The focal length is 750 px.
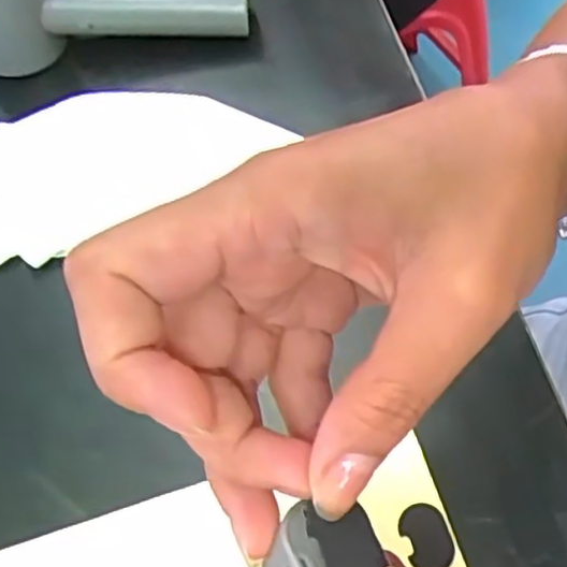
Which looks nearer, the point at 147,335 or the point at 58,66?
the point at 147,335

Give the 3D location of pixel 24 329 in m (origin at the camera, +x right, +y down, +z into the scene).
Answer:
(-0.119, 0.022, 0.363)

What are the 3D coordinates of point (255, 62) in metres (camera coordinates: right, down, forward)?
(-0.014, -0.123, 0.442)

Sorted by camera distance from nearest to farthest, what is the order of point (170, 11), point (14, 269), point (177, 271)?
1. point (177, 271)
2. point (14, 269)
3. point (170, 11)

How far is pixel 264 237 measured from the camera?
0.152 m

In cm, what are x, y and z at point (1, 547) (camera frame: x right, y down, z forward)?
(-11.9, 11.2, 32.2)

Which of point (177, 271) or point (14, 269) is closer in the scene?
point (177, 271)

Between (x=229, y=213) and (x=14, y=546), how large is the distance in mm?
235

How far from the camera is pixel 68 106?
1.362 ft

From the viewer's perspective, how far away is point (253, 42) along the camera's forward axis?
0.444 meters

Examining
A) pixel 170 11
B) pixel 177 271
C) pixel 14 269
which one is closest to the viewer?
pixel 177 271

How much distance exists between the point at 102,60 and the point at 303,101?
11.2cm

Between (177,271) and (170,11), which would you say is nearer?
(177,271)

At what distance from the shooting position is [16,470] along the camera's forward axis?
1.098ft

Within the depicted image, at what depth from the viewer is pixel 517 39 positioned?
1589 mm

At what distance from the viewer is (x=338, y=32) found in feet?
1.446

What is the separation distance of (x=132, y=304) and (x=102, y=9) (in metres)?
0.315

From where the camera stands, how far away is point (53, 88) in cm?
44.5

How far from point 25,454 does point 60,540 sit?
0.138 feet

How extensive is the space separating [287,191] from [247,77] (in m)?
0.303

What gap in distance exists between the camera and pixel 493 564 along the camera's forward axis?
29.3 cm

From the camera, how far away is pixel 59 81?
0.441 m
